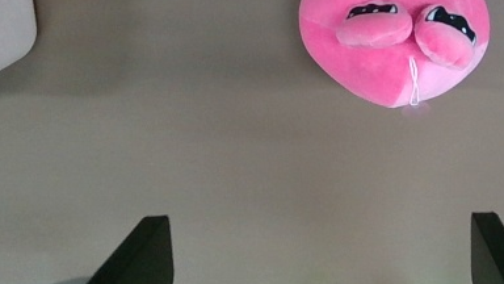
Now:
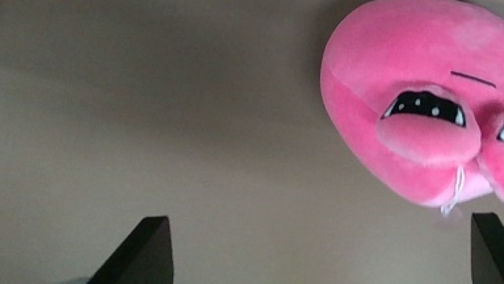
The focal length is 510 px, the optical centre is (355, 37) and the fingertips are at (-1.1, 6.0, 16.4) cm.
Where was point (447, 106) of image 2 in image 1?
[384, 7]
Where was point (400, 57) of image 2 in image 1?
out of view
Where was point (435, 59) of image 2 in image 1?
out of view
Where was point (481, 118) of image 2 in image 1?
[413, 13]
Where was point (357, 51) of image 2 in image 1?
out of view
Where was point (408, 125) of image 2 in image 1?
[355, 21]
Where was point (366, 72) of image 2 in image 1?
[327, 7]
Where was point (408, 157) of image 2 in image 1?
[359, 42]
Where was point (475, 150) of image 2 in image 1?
[408, 27]
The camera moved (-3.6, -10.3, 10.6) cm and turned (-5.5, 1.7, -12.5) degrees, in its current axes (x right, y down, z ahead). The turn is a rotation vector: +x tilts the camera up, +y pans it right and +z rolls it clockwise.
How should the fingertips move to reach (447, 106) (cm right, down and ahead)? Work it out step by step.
Same point in image 1: (384, 7)
Lens distortion: small
With the camera's turn undone = (384, 7) rotated by (5.5, -1.7, 12.5) degrees = (380, -37)
Parallax in y = -37 - 106 = -143 px
Pixels from centre = -37 - 37 = -74 px
Depth = (focal length * move down - pixels from centre * move ahead) / parallax = (510 * (-10.3) - (-74) * 10.6) / (-143) = (-5253 - (-784.4)) / (-143) = -4468.6 / (-143) = 31.2 cm
Right of the camera = (x - centre x) * depth / focal length = (447 - 355) * 31.2 / 510 = 5.6 cm
Down from the camera = (y - centre y) * depth / focal length = (106 - 37) * 31.2 / 510 = 4.2 cm
From the fingertips = (right, down, depth) - fingertips = (5.6, 4.2, 31.2) - (-1.1, 6.0, 16.4) = (6.7, -1.8, 14.8) cm
Between the fingers? no
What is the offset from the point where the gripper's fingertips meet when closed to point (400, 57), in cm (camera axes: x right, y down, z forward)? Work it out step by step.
Same point in image 1: out of view, so can't triangulate
Depth by eye: about 35.0 cm
Right of the camera = (x - centre x) * depth / focal length = (400 - 355) * 35.0 / 510 = 3.1 cm
Down from the camera = (y - centre y) * depth / focal length = (57 - 37) * 35.0 / 510 = 1.4 cm
From the fingertips = (right, down, depth) - fingertips = (3.1, 1.4, 35.0) - (-1.1, 6.0, 16.4) = (4.2, -4.6, 18.6) cm
Between the fingers? no
